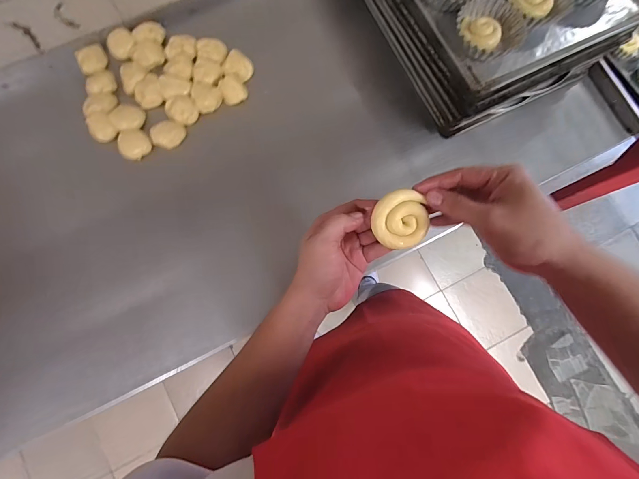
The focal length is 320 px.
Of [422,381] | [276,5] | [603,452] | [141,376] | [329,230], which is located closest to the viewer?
[603,452]

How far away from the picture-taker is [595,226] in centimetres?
151.4

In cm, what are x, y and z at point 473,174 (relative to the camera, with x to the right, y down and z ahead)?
(14.6, -6.2, 30.8)

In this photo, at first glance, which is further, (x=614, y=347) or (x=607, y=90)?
(x=607, y=90)

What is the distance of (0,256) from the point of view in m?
0.686

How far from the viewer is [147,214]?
0.616m

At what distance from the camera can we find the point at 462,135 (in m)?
0.608

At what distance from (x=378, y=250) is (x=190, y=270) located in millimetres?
363

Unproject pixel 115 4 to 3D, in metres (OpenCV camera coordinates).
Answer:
(-0.367, -0.423, 0.570)

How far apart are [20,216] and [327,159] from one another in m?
0.716

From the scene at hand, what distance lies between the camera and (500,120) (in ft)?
2.032

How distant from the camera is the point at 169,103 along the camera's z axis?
0.578 m

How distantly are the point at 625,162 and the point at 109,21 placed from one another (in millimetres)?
1478

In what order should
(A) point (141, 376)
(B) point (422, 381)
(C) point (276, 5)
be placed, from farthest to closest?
(C) point (276, 5)
(A) point (141, 376)
(B) point (422, 381)

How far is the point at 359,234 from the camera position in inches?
14.75

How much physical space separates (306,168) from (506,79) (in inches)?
15.49

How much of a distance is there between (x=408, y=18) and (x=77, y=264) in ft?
3.130

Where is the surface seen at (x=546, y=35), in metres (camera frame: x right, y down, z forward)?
(0.346, -0.310, 0.496)

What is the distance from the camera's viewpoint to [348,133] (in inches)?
26.68

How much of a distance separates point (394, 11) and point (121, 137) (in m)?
0.536

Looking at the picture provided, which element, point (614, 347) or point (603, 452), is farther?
point (614, 347)

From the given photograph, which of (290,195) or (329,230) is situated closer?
(329,230)

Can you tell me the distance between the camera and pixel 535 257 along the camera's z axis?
27.8cm
